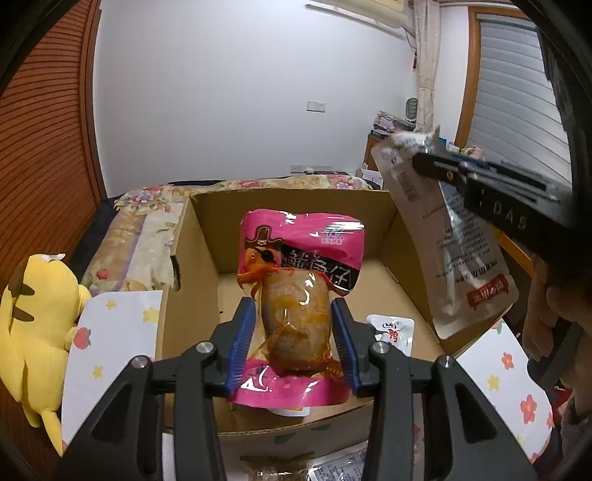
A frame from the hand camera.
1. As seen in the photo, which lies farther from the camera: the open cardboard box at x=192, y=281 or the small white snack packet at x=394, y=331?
the small white snack packet
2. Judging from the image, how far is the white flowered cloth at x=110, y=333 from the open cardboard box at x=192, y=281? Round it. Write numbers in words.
sixteen centimetres
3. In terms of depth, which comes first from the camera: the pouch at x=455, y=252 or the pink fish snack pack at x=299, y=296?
the pink fish snack pack
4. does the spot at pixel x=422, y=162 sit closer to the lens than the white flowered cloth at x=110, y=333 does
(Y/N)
Y
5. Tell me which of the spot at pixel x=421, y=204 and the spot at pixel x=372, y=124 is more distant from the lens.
the spot at pixel x=372, y=124
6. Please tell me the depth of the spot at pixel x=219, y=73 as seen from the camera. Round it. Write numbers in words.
one hundred thirty centimetres
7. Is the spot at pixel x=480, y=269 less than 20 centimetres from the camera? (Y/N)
Y
